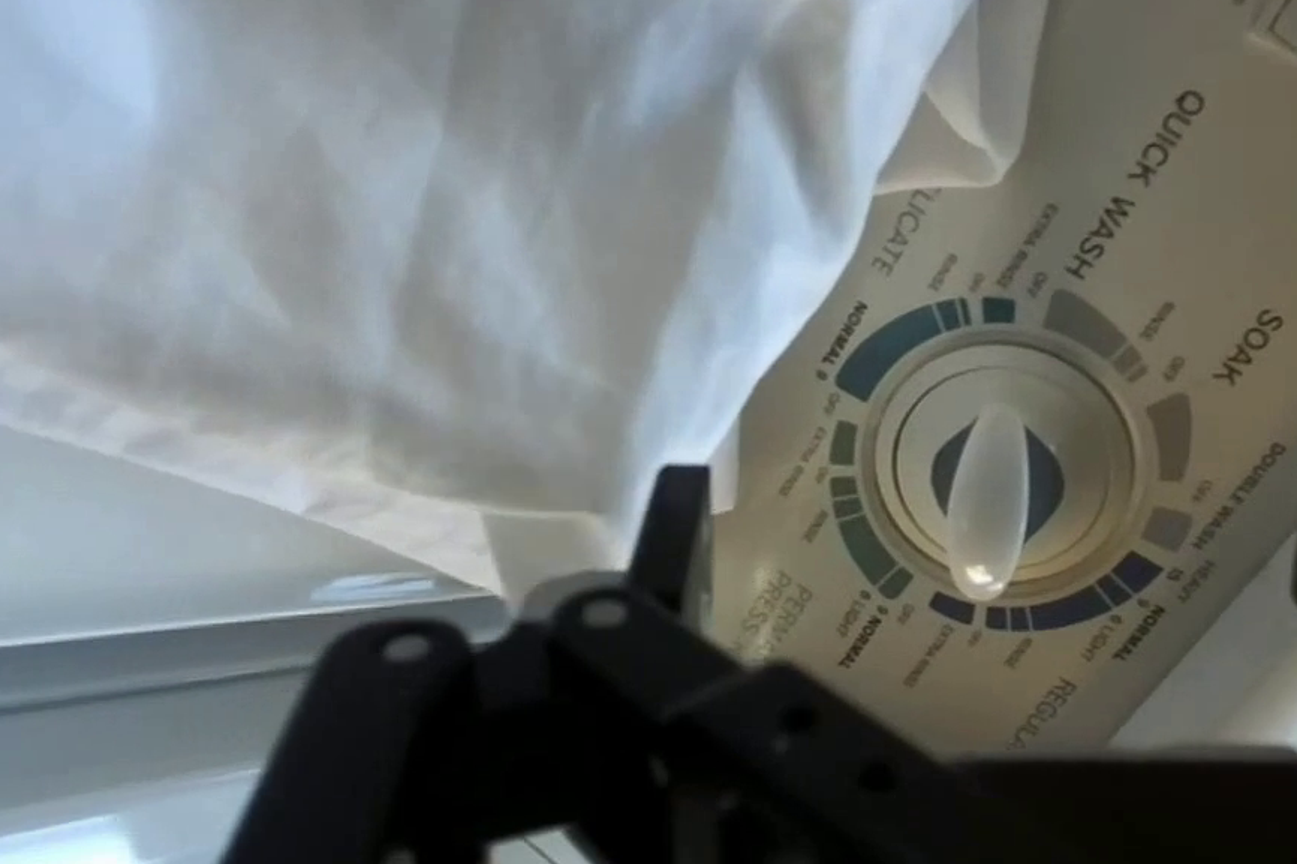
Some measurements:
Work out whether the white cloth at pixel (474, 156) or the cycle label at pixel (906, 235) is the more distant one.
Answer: The cycle label
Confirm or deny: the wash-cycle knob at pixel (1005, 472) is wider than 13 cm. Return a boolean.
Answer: False
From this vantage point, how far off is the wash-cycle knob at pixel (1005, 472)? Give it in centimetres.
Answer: Approximately 25 cm
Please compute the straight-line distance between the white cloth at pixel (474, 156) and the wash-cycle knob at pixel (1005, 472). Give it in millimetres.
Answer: Approximately 142 mm
